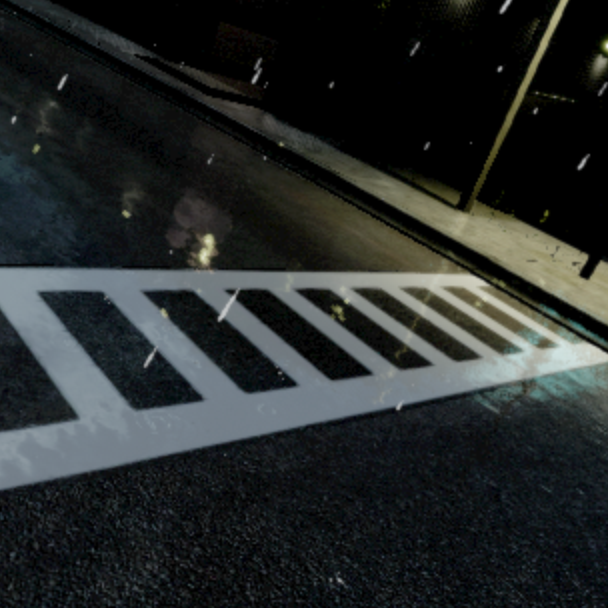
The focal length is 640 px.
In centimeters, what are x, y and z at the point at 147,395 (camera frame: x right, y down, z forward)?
(-121, 71, 483)

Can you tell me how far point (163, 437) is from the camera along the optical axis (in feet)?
14.5

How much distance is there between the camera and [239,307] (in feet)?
22.7

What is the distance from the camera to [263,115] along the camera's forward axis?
1895 cm

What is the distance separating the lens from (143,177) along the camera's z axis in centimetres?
1021

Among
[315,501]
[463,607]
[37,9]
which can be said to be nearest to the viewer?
[463,607]

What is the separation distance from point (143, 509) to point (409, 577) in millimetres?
1735

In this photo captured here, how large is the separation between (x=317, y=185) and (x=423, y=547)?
10642 mm

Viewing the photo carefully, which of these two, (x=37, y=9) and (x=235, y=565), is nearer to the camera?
(x=235, y=565)

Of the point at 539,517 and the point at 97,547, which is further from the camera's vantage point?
the point at 539,517

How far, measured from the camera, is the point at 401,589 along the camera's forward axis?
3.79 m

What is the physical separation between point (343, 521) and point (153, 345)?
236 centimetres

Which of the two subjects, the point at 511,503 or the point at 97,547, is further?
the point at 511,503

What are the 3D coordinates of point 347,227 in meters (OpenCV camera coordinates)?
(0.75, -1.29, 11.61)

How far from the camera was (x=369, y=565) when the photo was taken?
153 inches

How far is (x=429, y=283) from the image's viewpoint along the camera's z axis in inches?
400

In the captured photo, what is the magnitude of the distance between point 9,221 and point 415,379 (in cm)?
465

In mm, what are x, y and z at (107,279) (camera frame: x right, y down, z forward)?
(-1984, -220, 6472)

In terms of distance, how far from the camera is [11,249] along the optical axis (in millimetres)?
6348

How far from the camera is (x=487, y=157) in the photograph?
14845 millimetres

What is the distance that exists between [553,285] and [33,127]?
9.21 meters

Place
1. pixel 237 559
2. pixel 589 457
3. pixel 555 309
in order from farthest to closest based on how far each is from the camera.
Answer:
pixel 555 309 > pixel 589 457 > pixel 237 559

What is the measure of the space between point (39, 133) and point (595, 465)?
9317 millimetres
